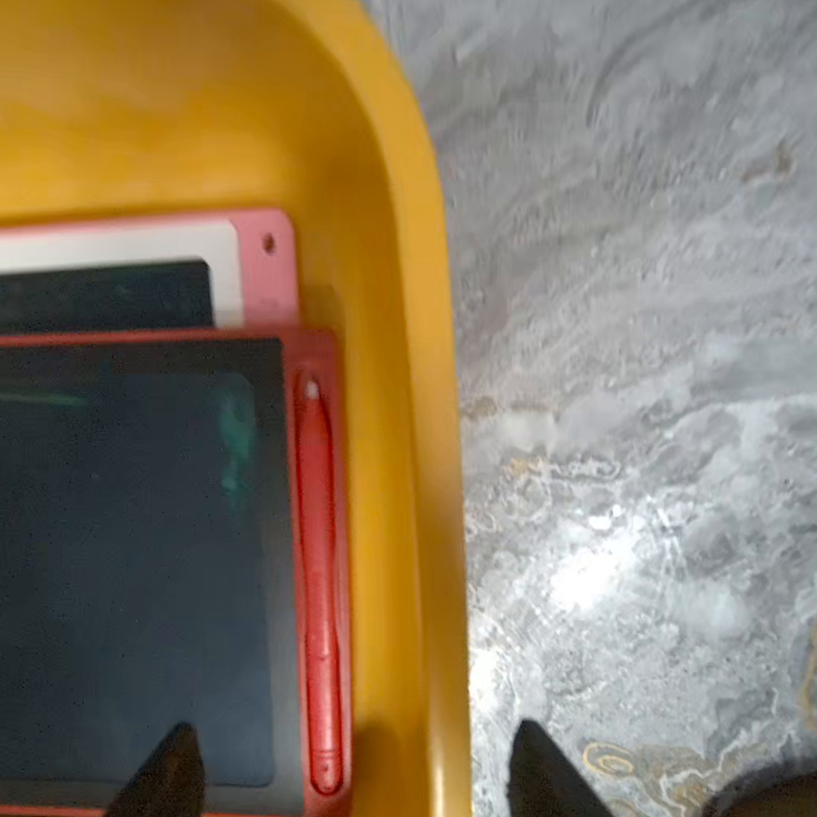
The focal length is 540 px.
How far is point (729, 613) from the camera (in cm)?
16.4
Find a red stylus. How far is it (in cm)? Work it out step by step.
Pixel: (316, 446)
Opposite edges: (312, 377), (326, 795)
Size in pixels = sqrt((326 - 312)**2 + (795 - 377)**2) = 418 px
Actual size ~ 12.1 cm
Distance from the camera = focal length * actual size / size in pixels = 540 * 12.1 / 418 = 15.6 cm
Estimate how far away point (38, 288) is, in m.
0.16
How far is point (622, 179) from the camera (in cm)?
15.0
